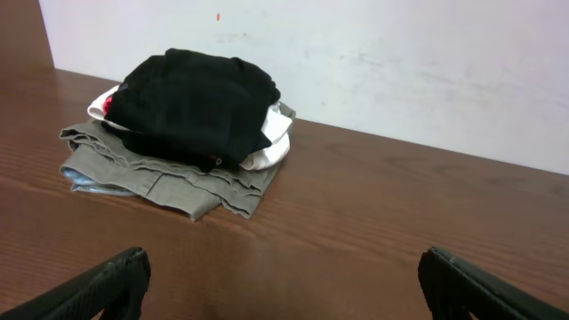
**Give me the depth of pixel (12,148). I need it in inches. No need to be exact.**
About 15 inches.

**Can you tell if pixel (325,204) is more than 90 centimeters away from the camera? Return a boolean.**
False

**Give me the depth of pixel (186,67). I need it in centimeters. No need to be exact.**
About 41 centimeters.

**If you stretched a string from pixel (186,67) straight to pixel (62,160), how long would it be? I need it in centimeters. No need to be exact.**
About 20 centimeters.

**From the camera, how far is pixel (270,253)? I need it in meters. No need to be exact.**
About 0.30 meters.

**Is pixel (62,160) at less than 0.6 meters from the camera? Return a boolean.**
True

